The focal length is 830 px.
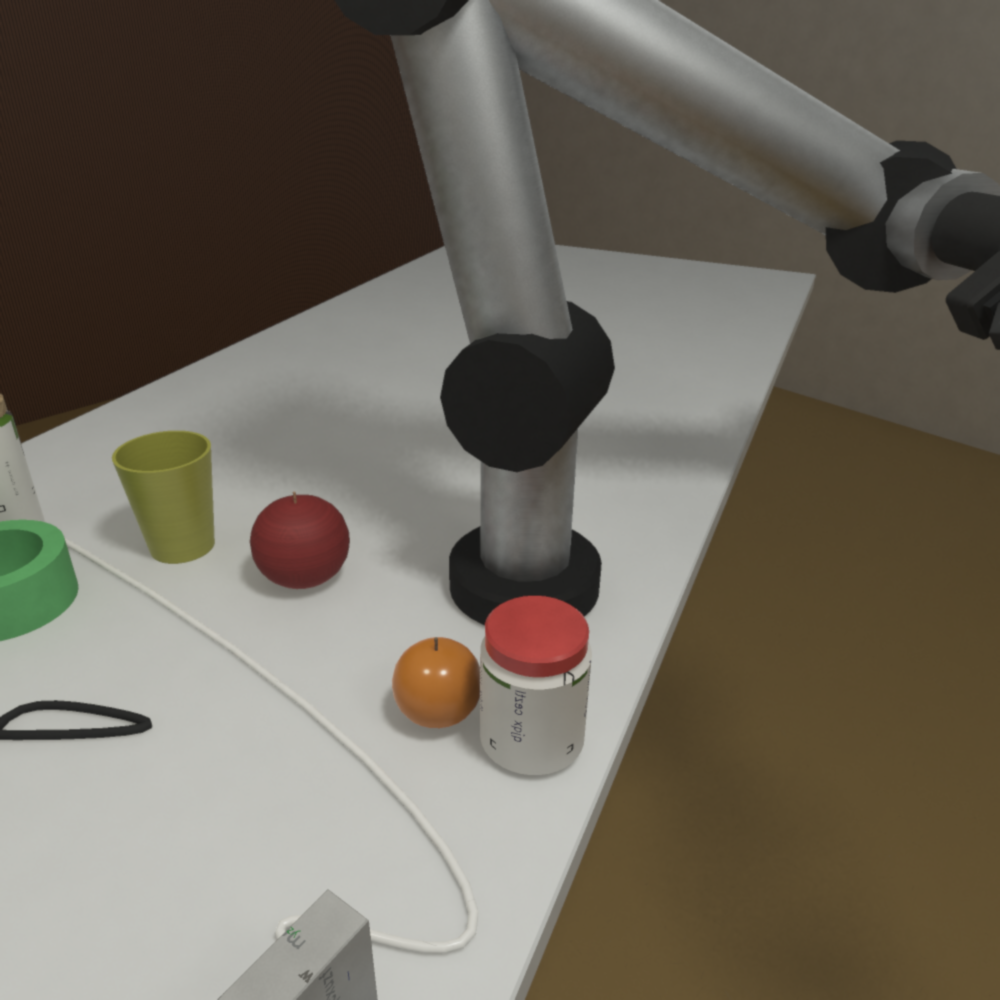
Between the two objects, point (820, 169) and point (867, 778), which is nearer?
point (820, 169)

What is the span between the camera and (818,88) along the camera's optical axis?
115.59 inches

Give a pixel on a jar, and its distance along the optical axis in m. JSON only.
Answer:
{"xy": [534, 684], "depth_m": 0.498}

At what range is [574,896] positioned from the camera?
1441mm

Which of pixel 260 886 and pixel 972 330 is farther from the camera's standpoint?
pixel 972 330

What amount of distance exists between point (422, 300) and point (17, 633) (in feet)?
3.102

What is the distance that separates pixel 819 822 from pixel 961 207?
1330 mm

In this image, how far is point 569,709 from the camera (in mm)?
514

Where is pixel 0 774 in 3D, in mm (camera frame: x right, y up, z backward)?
(-324, -178, -537)

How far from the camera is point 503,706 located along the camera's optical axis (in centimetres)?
51.3

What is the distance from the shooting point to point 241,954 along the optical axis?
1.431 feet

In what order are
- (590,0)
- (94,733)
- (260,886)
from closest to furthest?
1. (260,886)
2. (590,0)
3. (94,733)

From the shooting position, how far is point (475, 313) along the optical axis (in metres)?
0.574

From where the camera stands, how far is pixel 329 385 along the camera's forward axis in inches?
43.64

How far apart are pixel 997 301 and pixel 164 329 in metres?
3.304

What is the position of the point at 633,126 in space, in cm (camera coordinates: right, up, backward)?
(9.3, 26.0, -57.6)

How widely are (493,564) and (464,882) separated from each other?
26.4 cm

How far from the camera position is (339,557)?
0.694 m
